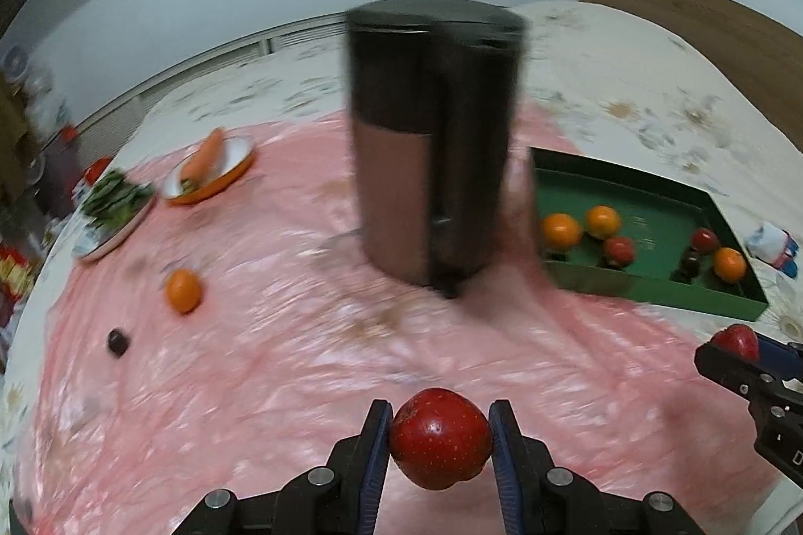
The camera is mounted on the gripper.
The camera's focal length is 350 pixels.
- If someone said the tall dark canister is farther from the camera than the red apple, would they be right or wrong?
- Right
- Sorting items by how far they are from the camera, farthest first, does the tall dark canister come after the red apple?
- No
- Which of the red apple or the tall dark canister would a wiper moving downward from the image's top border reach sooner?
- The tall dark canister
